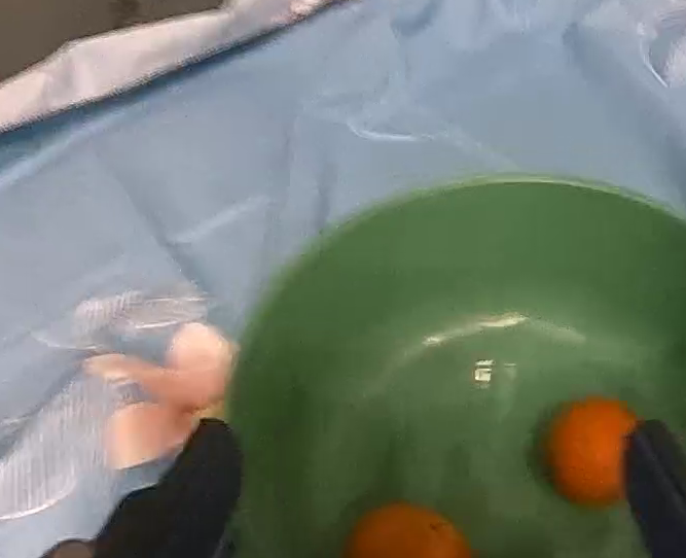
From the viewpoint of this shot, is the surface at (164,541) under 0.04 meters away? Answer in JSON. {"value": false}
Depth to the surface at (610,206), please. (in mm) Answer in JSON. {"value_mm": 243}
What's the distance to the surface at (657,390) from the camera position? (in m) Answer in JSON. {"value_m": 0.252}
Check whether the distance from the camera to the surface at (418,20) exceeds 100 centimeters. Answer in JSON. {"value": false}
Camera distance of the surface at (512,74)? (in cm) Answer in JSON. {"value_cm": 48.1}
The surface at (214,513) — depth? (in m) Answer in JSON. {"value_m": 0.100}
